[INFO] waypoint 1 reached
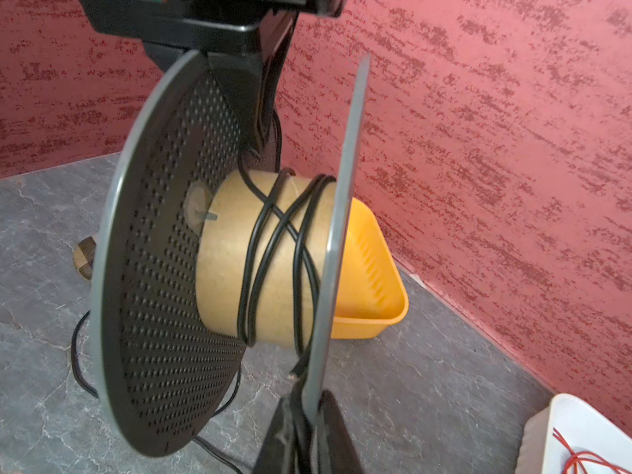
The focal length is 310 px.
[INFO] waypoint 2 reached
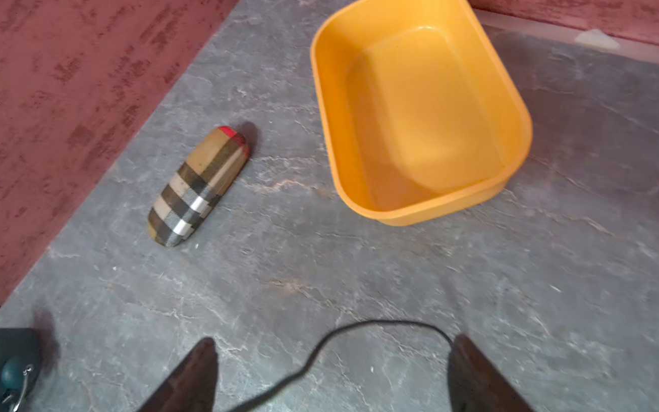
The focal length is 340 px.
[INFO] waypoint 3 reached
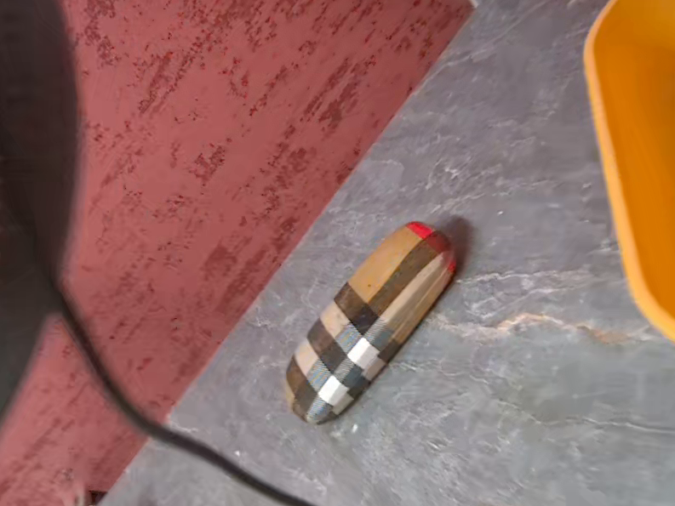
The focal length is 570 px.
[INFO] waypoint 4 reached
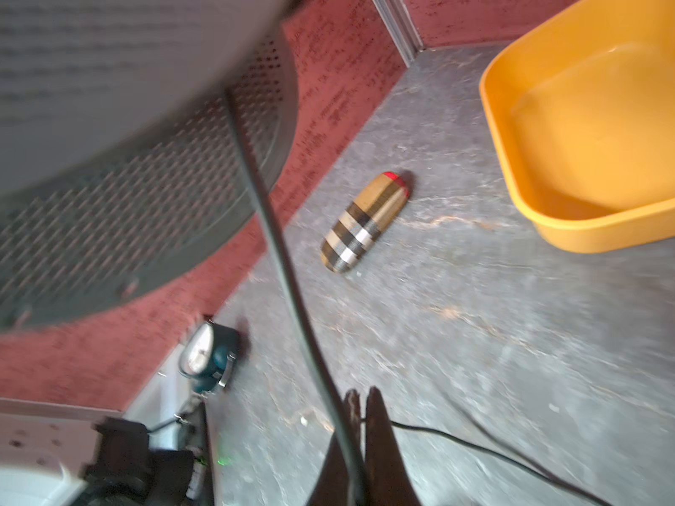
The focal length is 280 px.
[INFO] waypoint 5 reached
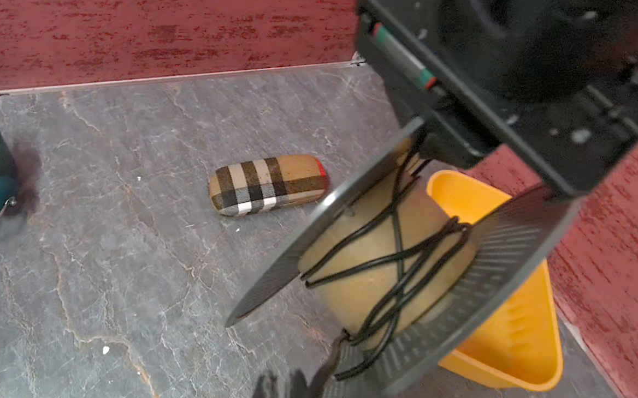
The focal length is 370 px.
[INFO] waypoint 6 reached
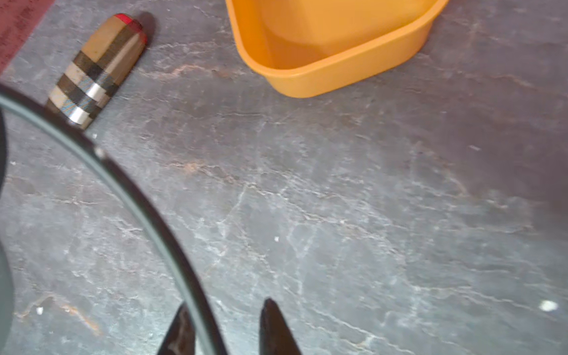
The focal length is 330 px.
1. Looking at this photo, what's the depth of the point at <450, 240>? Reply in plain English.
Roughly 266 millimeters from the viewpoint.
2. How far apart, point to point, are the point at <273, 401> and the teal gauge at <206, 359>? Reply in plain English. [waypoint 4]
It comes to 141 millimeters.
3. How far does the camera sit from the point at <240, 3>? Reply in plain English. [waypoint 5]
I'd estimate 559 millimeters.
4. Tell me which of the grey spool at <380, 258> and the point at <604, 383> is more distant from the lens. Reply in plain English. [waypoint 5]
the point at <604, 383>
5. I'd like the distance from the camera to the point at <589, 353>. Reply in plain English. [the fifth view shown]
I'd say 553 millimeters.
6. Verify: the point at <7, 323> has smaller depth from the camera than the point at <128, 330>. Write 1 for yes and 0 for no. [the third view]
1
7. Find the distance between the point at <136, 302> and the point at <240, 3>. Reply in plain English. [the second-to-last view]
Looks like 440 millimeters.
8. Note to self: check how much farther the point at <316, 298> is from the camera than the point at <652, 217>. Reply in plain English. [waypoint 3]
267 millimeters, approximately.
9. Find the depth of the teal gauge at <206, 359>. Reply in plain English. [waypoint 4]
It's 468 millimeters away.
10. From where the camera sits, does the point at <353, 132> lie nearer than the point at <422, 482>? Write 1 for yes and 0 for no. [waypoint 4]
0
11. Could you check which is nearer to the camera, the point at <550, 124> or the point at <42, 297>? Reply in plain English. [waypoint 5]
I'd say the point at <550, 124>.
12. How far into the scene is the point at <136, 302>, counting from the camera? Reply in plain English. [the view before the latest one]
Approximately 364 millimeters.
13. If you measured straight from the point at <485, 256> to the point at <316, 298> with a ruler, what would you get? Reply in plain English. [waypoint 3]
My estimate is 184 millimeters.
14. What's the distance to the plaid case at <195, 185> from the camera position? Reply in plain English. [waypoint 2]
415 millimeters or so.
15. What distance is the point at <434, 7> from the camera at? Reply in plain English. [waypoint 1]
About 429 millimeters from the camera.
